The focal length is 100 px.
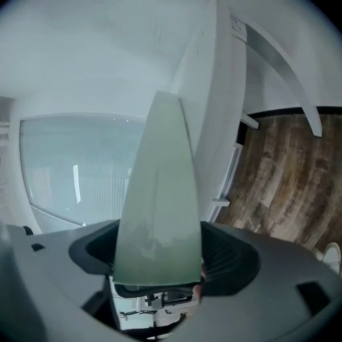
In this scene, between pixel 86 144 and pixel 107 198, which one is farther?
pixel 107 198

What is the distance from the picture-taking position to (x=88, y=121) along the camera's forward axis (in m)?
0.57

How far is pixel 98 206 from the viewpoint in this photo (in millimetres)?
783

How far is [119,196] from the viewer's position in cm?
78.2

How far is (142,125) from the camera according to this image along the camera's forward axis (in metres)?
0.66

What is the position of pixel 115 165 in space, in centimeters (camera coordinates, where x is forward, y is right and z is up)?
(70.4, -42.2, 4.4)

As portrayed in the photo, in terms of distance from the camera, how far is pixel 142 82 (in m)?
0.53

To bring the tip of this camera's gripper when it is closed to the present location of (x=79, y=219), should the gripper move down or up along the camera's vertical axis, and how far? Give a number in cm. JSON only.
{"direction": "down", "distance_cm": 49.5}

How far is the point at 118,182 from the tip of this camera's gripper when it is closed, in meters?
0.76

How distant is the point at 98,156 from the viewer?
0.66 m

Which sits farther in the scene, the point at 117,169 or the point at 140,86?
the point at 117,169

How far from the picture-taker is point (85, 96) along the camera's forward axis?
0.49 meters

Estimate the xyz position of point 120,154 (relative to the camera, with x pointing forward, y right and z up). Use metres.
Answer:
(0.688, -0.374, 0.123)

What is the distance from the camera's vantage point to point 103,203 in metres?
0.78

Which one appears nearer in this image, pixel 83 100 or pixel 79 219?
pixel 83 100

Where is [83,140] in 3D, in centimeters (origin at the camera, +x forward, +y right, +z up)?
(60.1, -68.0, 24.8)

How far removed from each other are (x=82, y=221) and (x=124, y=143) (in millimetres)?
1013

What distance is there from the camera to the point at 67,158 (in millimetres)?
610

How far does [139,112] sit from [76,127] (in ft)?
1.74

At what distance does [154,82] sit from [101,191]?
37.37 inches

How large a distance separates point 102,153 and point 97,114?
30.2cm

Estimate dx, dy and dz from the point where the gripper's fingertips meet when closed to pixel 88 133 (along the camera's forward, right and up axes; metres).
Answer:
(0.492, -0.605, 0.342)

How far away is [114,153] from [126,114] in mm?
296

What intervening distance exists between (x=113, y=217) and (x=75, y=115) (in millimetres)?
968
